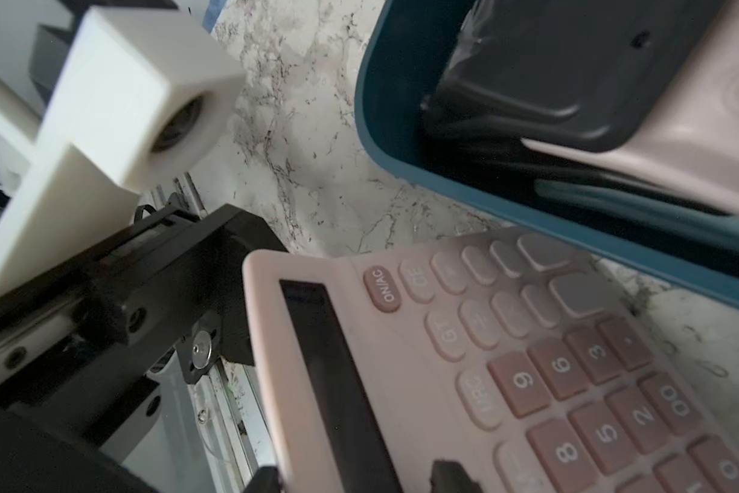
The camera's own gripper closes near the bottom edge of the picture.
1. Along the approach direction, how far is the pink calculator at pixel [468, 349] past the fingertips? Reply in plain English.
In the pointing direction, the distance still to close between the jaws and the pink calculator at pixel [468, 349] is 3.9 centimeters.
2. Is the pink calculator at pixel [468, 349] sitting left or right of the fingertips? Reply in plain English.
The lateral correction needed for the pink calculator at pixel [468, 349] is to the right.
